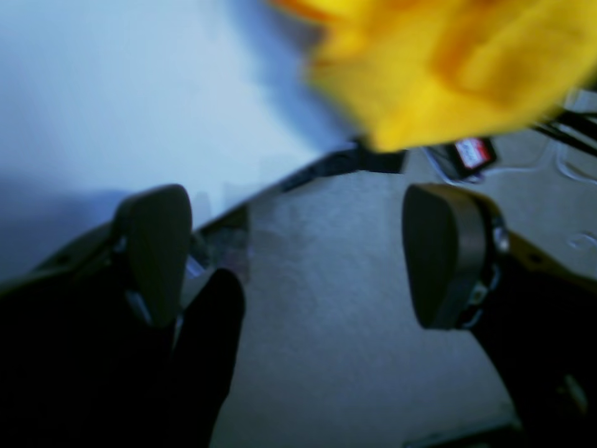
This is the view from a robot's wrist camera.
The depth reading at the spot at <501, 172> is 84 centimeters.
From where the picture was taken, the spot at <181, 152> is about 15 centimeters away.
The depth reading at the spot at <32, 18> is 13 centimeters.
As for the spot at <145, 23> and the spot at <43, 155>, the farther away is the spot at <43, 155>.
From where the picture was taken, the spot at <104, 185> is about 16 centimeters away.
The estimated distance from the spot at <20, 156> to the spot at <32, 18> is 6 centimeters.
